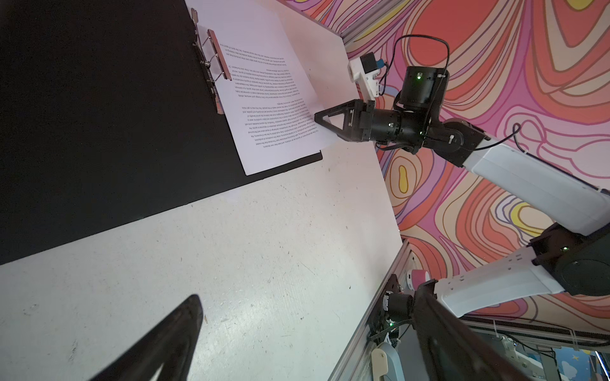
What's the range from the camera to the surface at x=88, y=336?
The distance between the lens and the surface at x=88, y=336 is 7 inches.
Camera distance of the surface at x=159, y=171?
From where the picture was taken, the surface at x=159, y=171 is about 9 inches away.
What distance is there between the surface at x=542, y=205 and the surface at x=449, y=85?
The distance of the surface at x=542, y=205 from the surface at x=449, y=85 is about 17 inches.
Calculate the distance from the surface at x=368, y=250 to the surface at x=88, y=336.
The straight-line distance between the surface at x=368, y=250 and the surface at x=88, y=336 is 20 inches.
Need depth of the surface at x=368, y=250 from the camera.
The photo places the surface at x=368, y=250 at a depth of 22 inches.
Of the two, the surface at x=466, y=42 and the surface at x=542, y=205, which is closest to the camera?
Comparing the surface at x=466, y=42 and the surface at x=542, y=205, the smaller distance from the camera belongs to the surface at x=542, y=205.
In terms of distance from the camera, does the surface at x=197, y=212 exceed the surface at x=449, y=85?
nope
